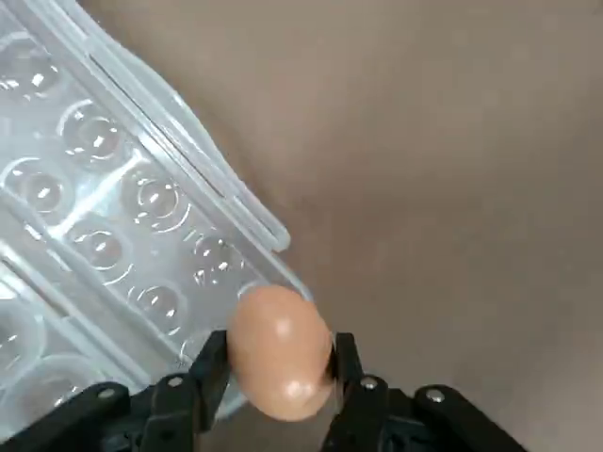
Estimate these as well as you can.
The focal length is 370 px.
the surface at (454, 147) distance to camera: 23.6 centimetres.
straight-line distance the surface at (298, 359) to the surface at (203, 320): 11.6 centimetres.
the surface at (298, 359) z-depth: 13.6 centimetres.
the surface at (529, 150) camera depth: 24.1 centimetres.
the surface at (454, 147) → the surface at (123, 392) length: 22.4 centimetres.
